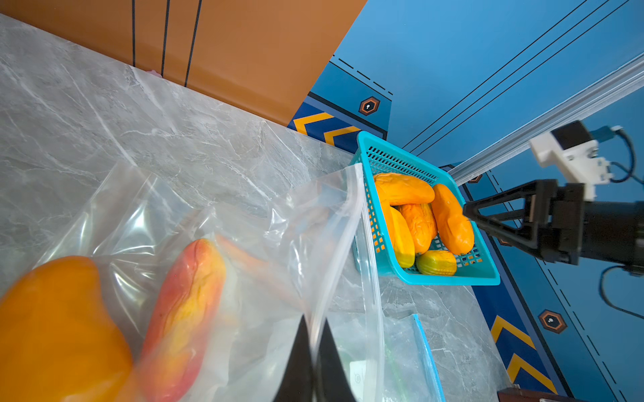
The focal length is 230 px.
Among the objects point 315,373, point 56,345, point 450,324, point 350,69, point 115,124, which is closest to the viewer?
point 315,373

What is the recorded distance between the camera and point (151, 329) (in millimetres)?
169

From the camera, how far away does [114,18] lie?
1.009 feet

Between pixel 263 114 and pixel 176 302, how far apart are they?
38.1 cm

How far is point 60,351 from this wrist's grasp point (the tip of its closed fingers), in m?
0.166

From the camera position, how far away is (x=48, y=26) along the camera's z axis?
0.305 metres

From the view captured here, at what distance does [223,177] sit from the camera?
33.9 centimetres

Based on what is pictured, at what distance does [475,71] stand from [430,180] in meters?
0.237

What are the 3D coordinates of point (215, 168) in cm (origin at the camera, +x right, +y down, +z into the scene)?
(-14.9, -4.1, 33.9)

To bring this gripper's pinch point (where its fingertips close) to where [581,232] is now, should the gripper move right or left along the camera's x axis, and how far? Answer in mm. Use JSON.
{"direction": "right", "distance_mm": 254}

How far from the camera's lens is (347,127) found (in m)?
0.536

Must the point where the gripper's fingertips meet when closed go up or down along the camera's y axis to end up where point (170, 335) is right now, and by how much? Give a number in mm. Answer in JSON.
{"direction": "down", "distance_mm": 44}

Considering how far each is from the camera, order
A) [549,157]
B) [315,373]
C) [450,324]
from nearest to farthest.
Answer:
[315,373]
[549,157]
[450,324]

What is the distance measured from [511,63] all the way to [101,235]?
0.711m

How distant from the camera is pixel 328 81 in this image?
1.409ft

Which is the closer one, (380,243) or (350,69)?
(380,243)

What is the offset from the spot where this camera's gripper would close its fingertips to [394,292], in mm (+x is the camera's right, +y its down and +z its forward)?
(152, 121, 336)

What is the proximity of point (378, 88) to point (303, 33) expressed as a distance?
0.181 metres

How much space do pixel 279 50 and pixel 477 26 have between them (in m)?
0.337

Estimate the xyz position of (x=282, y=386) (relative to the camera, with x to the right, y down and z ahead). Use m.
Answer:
(-0.009, 0.048, 0.060)

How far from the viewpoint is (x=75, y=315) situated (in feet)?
0.506

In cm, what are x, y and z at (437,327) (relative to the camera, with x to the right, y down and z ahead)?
(24.8, 24.8, 45.6)

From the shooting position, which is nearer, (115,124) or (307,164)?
(115,124)

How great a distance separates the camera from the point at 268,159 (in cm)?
40.5

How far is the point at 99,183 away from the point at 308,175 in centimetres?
30.0

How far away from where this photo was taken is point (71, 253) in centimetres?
21.4

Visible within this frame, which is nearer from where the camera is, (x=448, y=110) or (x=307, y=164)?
(x=307, y=164)
